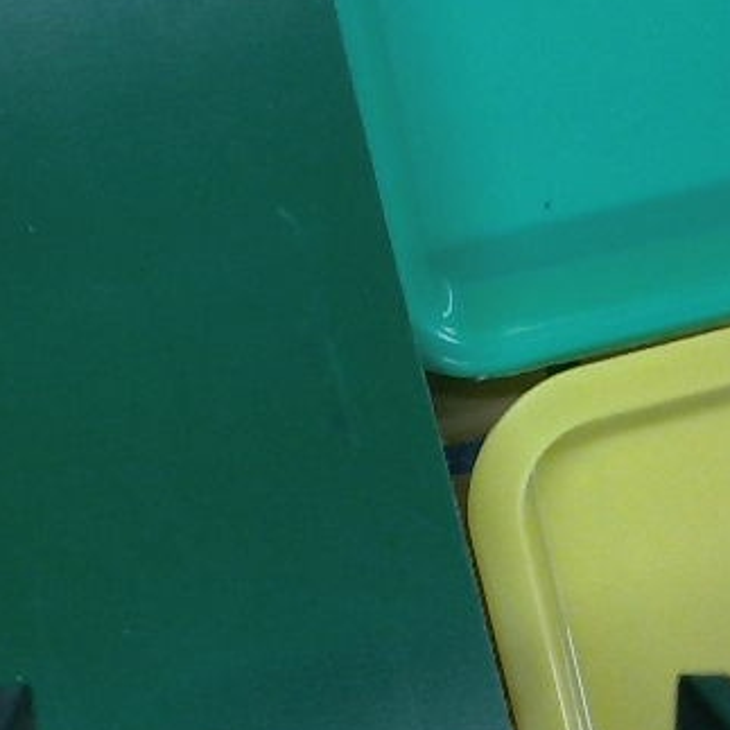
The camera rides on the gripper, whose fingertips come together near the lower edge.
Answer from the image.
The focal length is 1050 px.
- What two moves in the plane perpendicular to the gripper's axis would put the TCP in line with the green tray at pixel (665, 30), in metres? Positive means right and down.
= 0.093, -0.122
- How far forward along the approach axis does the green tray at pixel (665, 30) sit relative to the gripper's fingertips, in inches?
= 5.3
